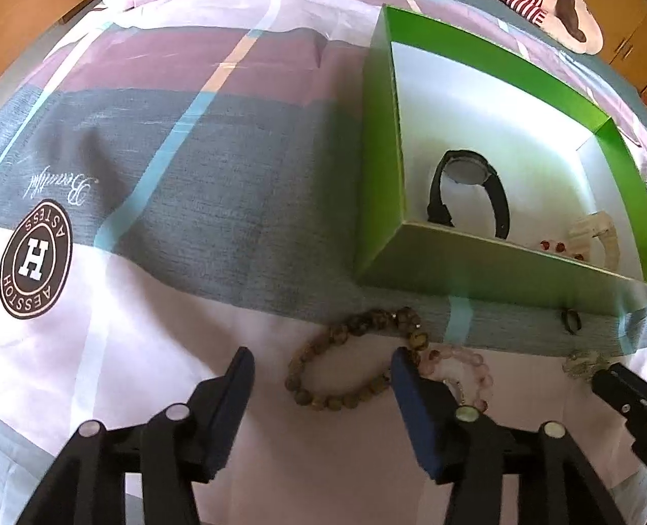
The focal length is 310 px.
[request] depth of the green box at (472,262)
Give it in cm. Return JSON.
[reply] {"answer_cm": 12.5}
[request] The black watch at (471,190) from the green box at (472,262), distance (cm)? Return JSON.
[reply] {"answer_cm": 10.7}
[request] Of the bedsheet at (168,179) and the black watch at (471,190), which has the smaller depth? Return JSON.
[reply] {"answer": "bedsheet"}
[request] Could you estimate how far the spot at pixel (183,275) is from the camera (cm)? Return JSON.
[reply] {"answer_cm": 15.7}
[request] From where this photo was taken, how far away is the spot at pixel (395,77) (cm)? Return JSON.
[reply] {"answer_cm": 13.4}
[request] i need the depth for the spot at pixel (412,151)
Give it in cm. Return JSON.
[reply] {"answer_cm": 21.2}
